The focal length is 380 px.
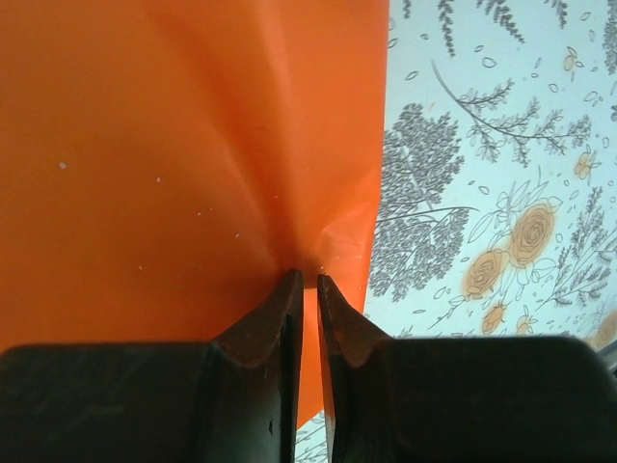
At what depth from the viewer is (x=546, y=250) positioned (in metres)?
0.23

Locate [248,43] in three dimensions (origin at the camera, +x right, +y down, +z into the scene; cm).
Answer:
(-1.6, -5.4, 10.8)

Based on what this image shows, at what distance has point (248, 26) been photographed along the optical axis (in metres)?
0.11

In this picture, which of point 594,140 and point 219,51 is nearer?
point 219,51

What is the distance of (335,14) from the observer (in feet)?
0.40

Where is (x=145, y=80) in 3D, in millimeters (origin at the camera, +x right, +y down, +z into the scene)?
(-43, -41, 100)

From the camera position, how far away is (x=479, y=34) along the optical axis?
0.512ft

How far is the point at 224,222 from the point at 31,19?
0.07 metres

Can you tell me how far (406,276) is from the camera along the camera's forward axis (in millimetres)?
182

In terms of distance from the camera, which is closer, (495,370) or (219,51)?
(495,370)

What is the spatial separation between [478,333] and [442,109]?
0.463 feet

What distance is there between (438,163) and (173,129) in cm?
11.5

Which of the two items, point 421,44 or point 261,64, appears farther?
point 421,44

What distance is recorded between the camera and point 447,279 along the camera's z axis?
0.20 metres

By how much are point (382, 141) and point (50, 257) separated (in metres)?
0.12

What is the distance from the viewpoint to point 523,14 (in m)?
0.16

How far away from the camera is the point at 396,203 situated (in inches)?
6.47
